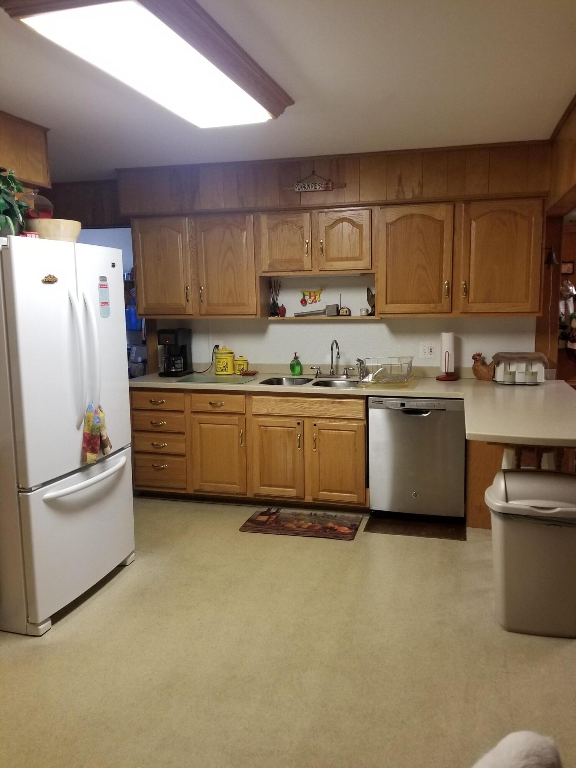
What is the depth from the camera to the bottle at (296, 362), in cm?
441.5
